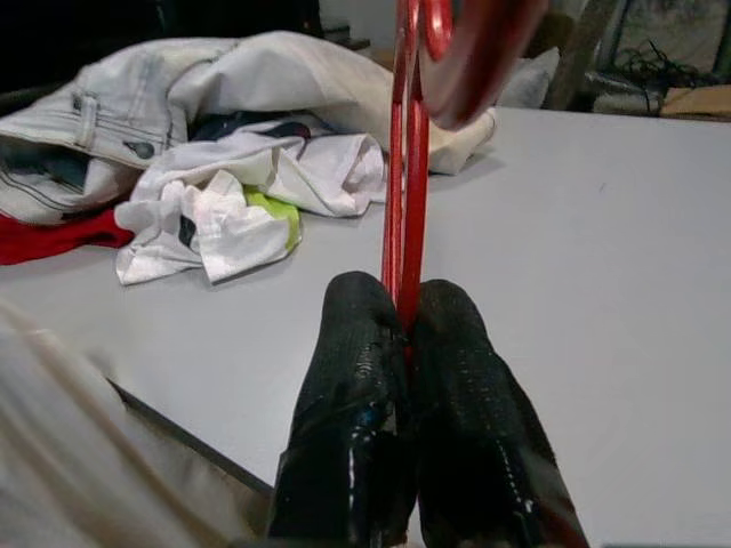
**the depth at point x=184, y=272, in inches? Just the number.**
15.3

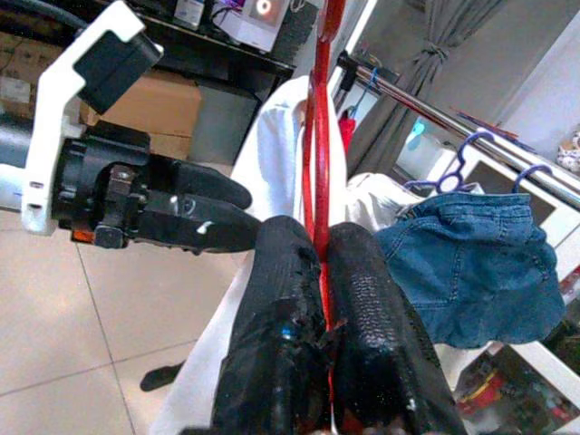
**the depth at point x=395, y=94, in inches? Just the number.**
23.4

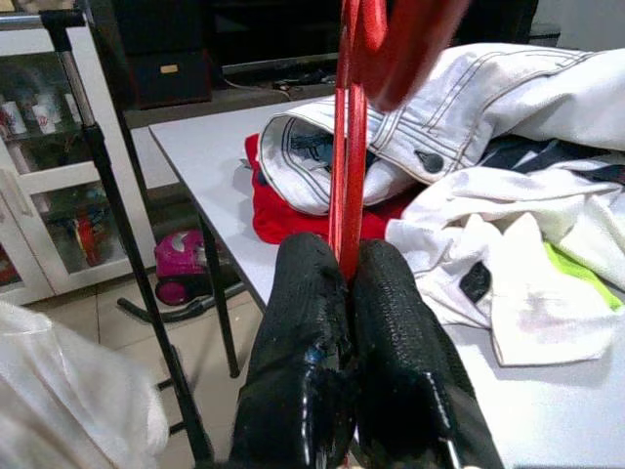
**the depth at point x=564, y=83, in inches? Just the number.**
12.2

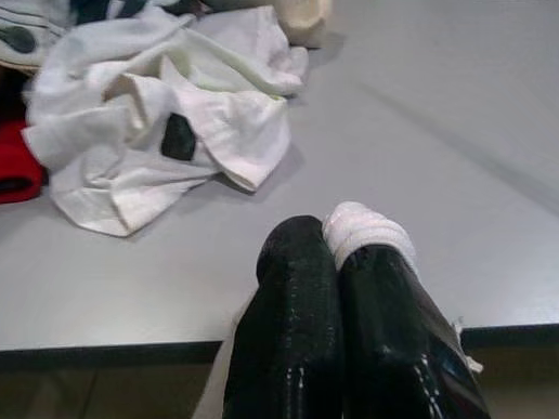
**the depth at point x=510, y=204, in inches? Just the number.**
11.2

